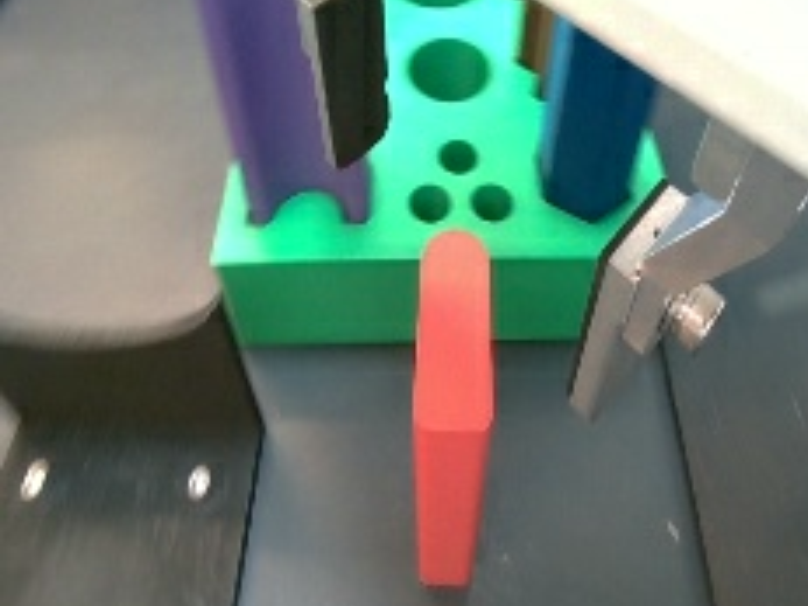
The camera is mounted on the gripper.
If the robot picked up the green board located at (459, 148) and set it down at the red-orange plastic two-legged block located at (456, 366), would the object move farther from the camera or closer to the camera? closer
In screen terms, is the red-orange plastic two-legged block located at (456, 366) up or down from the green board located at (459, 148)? down
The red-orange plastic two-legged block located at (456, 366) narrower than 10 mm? No.
